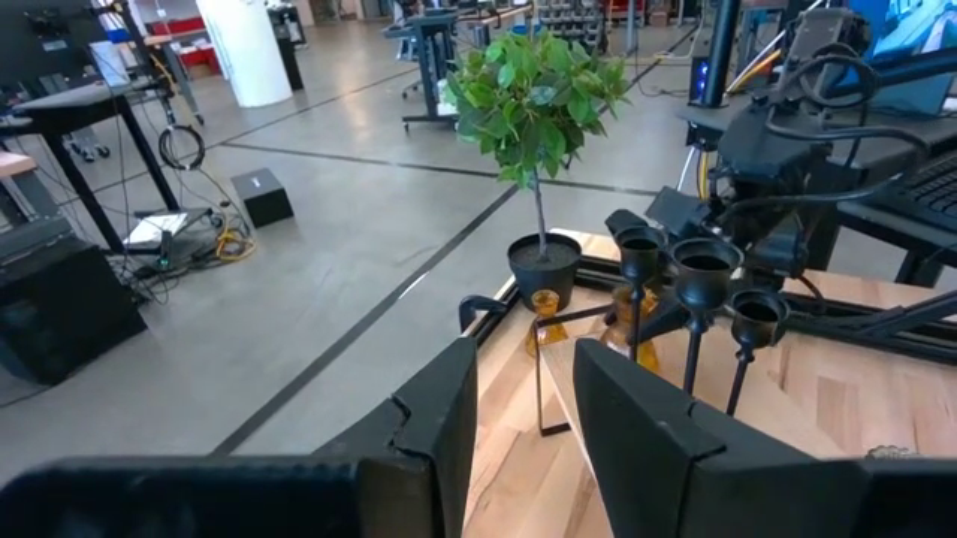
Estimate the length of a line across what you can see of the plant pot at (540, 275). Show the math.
True span: about 9.7 cm
Edges: (513, 271), (574, 271)
Apparent span = 574 - 513 = 61 px
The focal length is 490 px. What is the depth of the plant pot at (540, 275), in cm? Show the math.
Distance = focal length * true span / apparent span = 490 * 9.7 / 61 = 77.9 cm
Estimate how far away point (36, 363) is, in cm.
205.3
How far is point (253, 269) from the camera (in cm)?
279.6
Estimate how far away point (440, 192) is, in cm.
340.5
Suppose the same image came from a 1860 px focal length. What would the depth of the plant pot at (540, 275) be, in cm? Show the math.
Distance = focal length * true span / apparent span = 1860 * 9.7 / 61 = 295.8 cm
